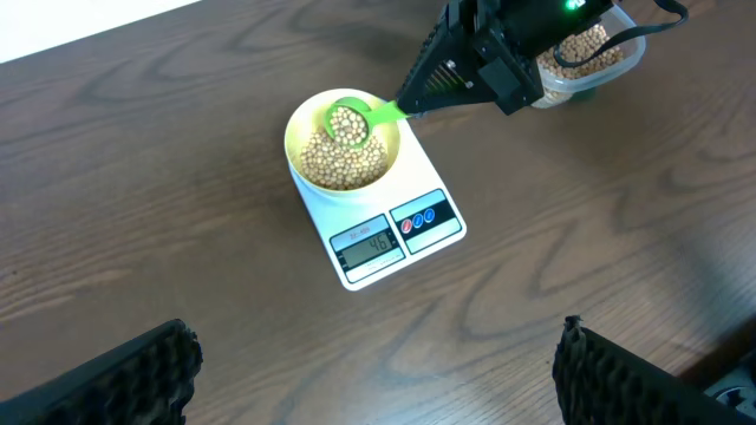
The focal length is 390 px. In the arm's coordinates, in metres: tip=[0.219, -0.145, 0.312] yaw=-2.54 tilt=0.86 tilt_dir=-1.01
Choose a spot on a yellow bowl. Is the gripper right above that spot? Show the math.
Yellow bowl: at (305, 122)
Spot straight below the gripper: (362, 367)
Offset right in the image: about -0.069 m
Offset up in the image: about 0.240 m
Image right, in the arm's axes = (cos(yaw), sin(yaw)) = (cos(-2.54), sin(-2.54)) = (-0.824, -0.566)
Image up, in the arm's axes = (-sin(yaw), cos(yaw)) = (0.566, -0.824)
Move = offset right * image right + offset up * image up = -0.069 * (-0.824, -0.566) + 0.240 * (0.566, -0.824) = (0.193, -0.159) m
Goal = tip + move = (0.219, -0.145) + (0.193, -0.159) = (0.412, -0.304) m
Length of the move = sqrt(0.193^2 + (-0.159)^2) = 0.250 m
Lined up (within 0.02 m)? 0.250 >= 0.02, so no
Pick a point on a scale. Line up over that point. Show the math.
Scale: at (384, 226)
Spot straight below the gripper: (362, 367)
Offset right in the image: about 0.019 m
Offset up in the image: about 0.145 m
Image right, in the arm's axes = (cos(yaw), sin(yaw)) = (cos(-2.54), sin(-2.54)) = (-0.824, -0.566)
Image up, in the arm's axes = (-sin(yaw), cos(yaw)) = (0.566, -0.824)
Move = offset right * image right + offset up * image up = 0.019 * (-0.824, -0.566) + 0.145 * (0.566, -0.824) = (0.066, -0.130) m
Goal = tip + move = (0.219, -0.145) + (0.066, -0.130) = (0.285, -0.275) m
Length of the move = sqrt(0.066^2 + (-0.130)^2) = 0.146 m
Lined up before moving (within 0.02 m)? 0.146 >= 0.02, so no
